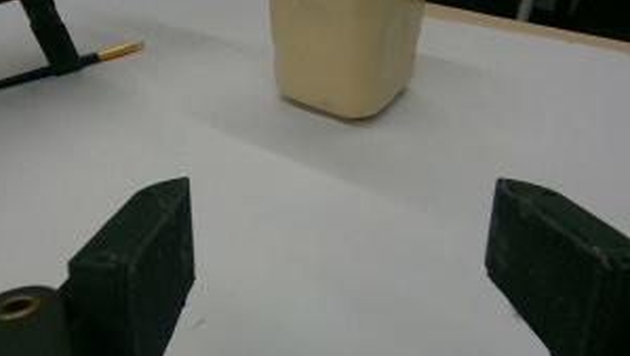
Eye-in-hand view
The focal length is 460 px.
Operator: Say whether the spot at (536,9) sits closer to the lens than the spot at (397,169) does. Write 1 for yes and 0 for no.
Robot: 0
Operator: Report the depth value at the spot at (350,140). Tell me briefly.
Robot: I'd say 297 mm.
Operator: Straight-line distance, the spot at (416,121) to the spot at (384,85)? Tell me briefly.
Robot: Around 36 mm.
